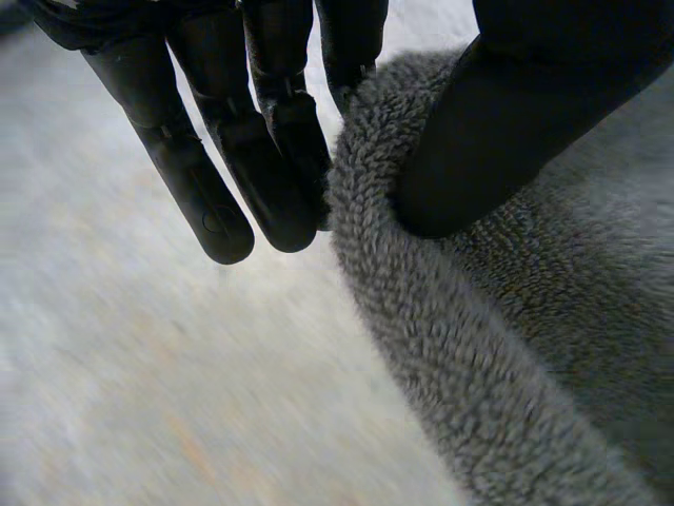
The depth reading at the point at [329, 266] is 59.8 cm.
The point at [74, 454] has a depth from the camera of 51.8 cm.
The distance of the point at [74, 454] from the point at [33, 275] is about 31.2 cm.
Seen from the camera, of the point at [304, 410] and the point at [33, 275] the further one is the point at [33, 275].
